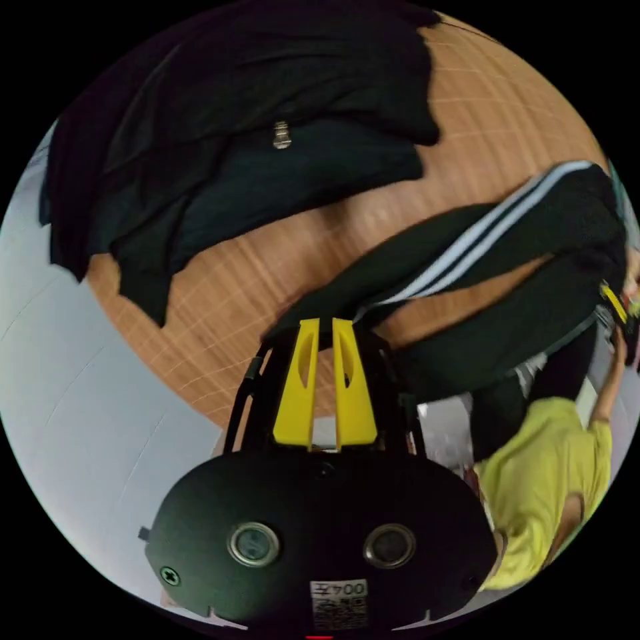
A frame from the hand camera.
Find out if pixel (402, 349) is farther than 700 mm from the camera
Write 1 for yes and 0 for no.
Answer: 0
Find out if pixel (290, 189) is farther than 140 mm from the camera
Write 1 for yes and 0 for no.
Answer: 1
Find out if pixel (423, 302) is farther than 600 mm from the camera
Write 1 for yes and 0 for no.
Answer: 0
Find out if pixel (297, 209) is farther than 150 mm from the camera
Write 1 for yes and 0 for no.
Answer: 1
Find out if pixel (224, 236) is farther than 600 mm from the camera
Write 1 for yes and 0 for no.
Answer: 0
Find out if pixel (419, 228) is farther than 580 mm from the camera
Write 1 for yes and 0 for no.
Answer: 0
